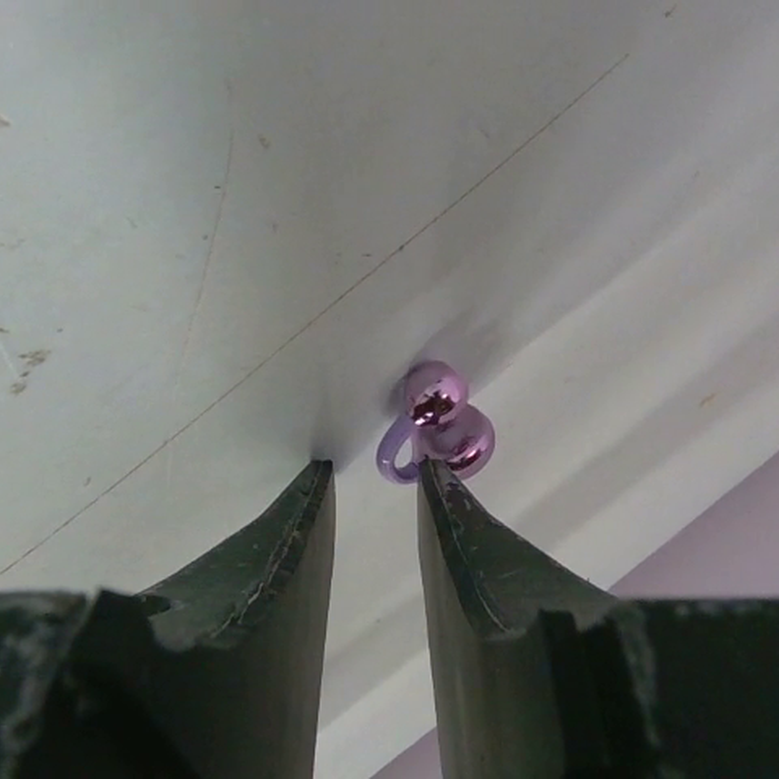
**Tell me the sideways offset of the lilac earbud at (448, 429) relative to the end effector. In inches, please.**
Right: 0.6 in

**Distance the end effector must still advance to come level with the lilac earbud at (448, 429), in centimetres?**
0.9 cm

